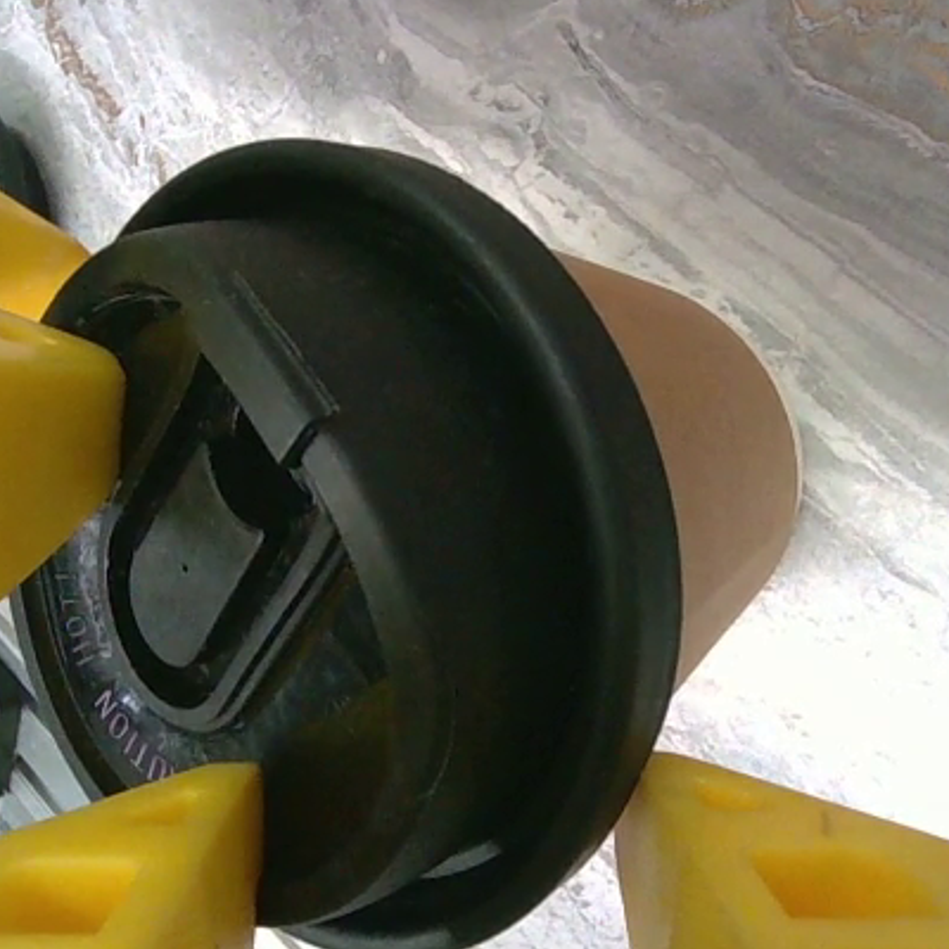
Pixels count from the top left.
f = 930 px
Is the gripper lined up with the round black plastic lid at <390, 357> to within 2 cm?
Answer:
no
